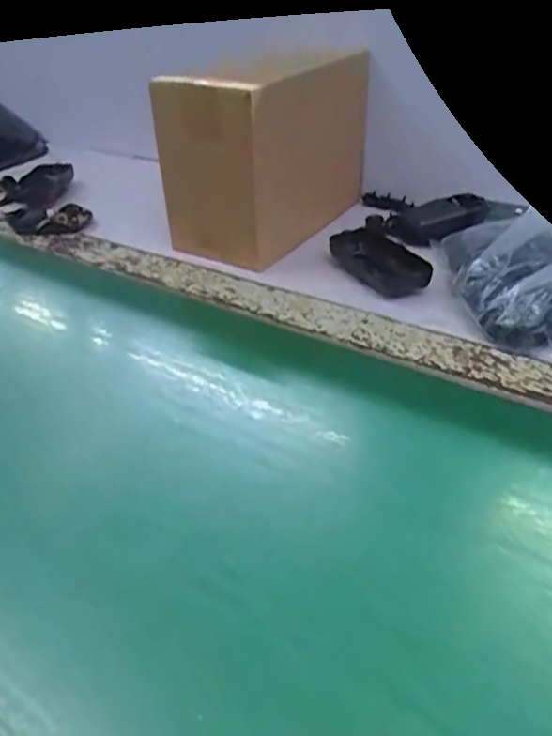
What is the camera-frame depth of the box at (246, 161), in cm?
61.9
